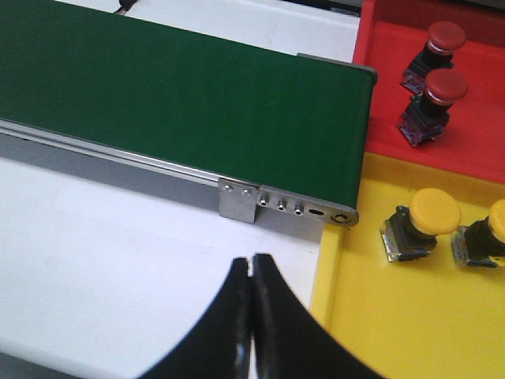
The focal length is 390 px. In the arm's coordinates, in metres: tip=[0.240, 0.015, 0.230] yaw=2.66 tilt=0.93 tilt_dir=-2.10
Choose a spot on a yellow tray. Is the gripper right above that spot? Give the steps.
Yellow tray: at (424, 317)
Going straight down, the gripper lands at: (243, 374)
Gap right in the picture ≈ 0.149 m
Gap up in the picture ≈ 0.041 m
Picture right, in the arm's axes = (cos(yaw), sin(yaw)) = (cos(2.66), sin(2.66)) = (-0.886, 0.463)
Picture up, in the arm's axes = (-sin(yaw), cos(yaw)) = (-0.463, -0.886)
Move = gap right · picture right + gap up · picture up = 0.149 · (-0.886, 0.463) + 0.041 · (-0.463, -0.886) = (-0.151, 0.033) m
New position = tip + move = (0.240, 0.015) + (-0.151, 0.033) = (0.089, 0.048) m
Length of the move = √((-0.151)² + 0.033²) = 0.155 m
Lined up (within 0.02 m)? 0.155 ≥ 0.02, so no
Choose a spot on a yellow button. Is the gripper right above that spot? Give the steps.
Yellow button: at (435, 213)
Going straight down, the gripper lands at: (243, 374)
Gap right in the picture ≈ 0.139 m
Gap up in the picture ≈ 0.096 m
Picture right, in the arm's axes = (cos(yaw), sin(yaw)) = (cos(2.66), sin(2.66)) = (-0.886, 0.463)
Picture up, in the arm's axes = (-sin(yaw), cos(yaw)) = (-0.463, -0.886)
Move = gap right · picture right + gap up · picture up = 0.139 · (-0.886, 0.463) + 0.096 · (-0.463, -0.886) = (-0.168, -0.021) m
New position = tip + move = (0.240, 0.015) + (-0.168, -0.021) = (0.072, -0.006) m
Length of the move = √((-0.168)² + (-0.021)²) = 0.169 m
Lined up (within 0.02 m)? 0.169 ≥ 0.02, so no
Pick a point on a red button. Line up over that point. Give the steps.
Red button: at (446, 35)
Going straight down, the gripper lands at: (243, 374)
Gap right in the picture ≈ 0.198 m
Gap up in the picture ≈ 0.288 m
Picture right, in the arm's axes = (cos(yaw), sin(yaw)) = (cos(2.66), sin(2.66)) = (-0.886, 0.463)
Picture up, in the arm's axes = (-sin(yaw), cos(yaw)) = (-0.463, -0.886)
Move = gap right · picture right + gap up · picture up = 0.198 · (-0.886, 0.463) + 0.288 · (-0.463, -0.886) = (-0.309, -0.163) m
New position = tip + move = (0.240, 0.015) + (-0.309, -0.163) = (-0.069, -0.148) m
Length of the move = √((-0.309)² + (-0.163)²) = 0.349 m
Lined up already (within 0.02 m)? 0.349 ≥ 0.02, so no
